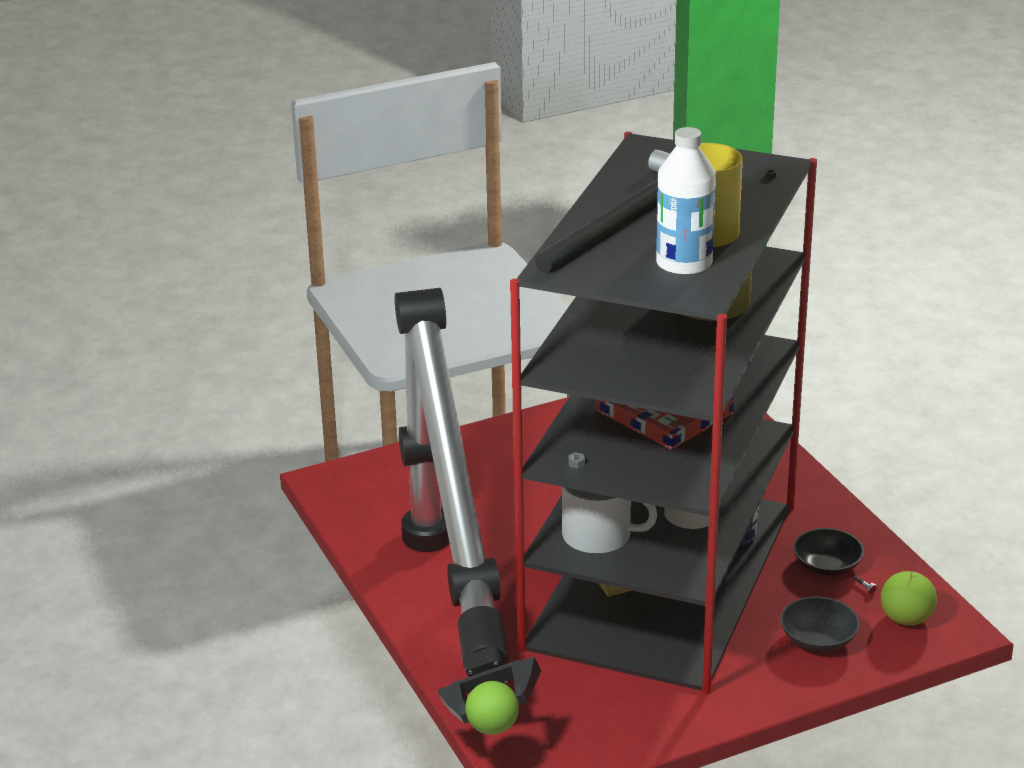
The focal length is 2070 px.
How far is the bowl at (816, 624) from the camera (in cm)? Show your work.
Real span ≈ 10.2 cm
Endpoints: (781, 624), (859, 624)
Apparent span = 859 - 781 = 78 px
Depth = focal length × real span / apparent span = 2070 × 10.2 / 78 = 270.7 cm
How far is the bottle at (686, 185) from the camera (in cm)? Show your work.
Real span ≈ 17.5 cm
Endpoints: (684, 273), (688, 127)
Apparent span = √((688 - 684)² + (273 - 127)²) = 146 px
Depth = focal length × real span / apparent span = 2070 × 17.5 / 146 = 248.1 cm
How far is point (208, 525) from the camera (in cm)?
420.1
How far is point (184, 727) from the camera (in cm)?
368.2
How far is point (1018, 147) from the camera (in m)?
5.62
